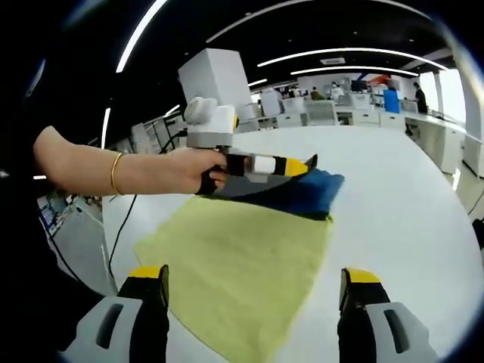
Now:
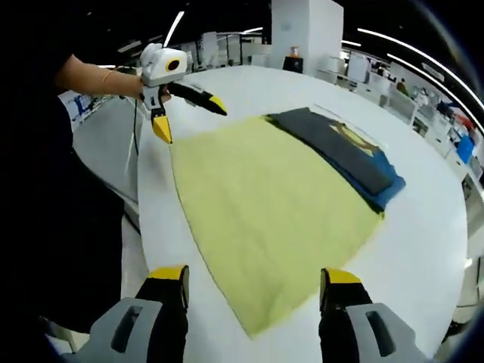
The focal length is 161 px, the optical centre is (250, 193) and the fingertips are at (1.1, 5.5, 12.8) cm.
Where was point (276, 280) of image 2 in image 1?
[255, 322]
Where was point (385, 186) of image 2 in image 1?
[322, 192]
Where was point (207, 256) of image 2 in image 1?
[189, 325]
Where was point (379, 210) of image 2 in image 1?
[324, 216]
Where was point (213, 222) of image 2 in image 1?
[184, 297]
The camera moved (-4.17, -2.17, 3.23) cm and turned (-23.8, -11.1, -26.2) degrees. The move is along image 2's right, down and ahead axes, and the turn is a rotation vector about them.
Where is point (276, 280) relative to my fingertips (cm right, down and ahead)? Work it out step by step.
In image 1: (255, 322)
Lens distortion: too large to triangulate
Depth ≈ 14.4 cm
Right of the camera ≈ 2.6 cm
Down from the camera ≈ 8.8 cm
Offset = (right, down, depth) − fingertips = (2.6, 8.8, 14.4) − (1.1, 5.5, 12.8) = (1.5, 3.3, 1.6) cm
If I closed now, would that point be between the fingertips? no
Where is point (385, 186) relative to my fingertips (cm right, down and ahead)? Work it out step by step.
In image 1: (322, 192)
Lens distortion: too large to triangulate
Depth ≈ 21.4 cm
Right of the camera ≈ 24.1 cm
Down from the camera ≈ -1.3 cm
Offset = (right, down, depth) − fingertips = (24.1, -1.3, 21.4) − (1.1, 5.5, 12.8) = (23.0, -6.8, 8.6) cm
If I closed now, would that point be between the fingertips? no
